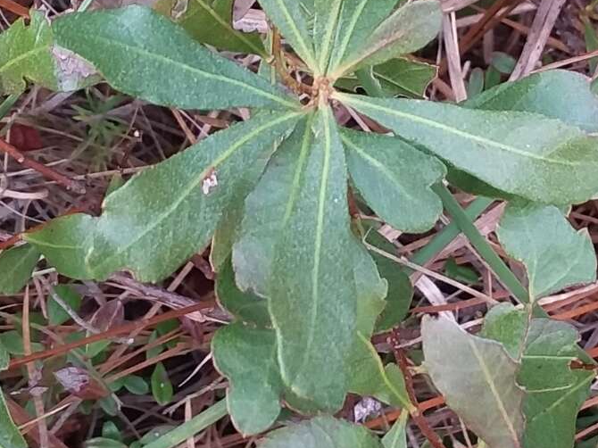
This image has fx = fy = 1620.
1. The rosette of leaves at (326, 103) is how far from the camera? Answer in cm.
Maybe 30.6 cm.
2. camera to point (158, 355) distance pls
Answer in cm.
The camera is 41.9 cm from point (158, 355).
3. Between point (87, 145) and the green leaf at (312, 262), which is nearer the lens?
The green leaf at (312, 262).
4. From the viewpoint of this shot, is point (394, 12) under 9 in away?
No.
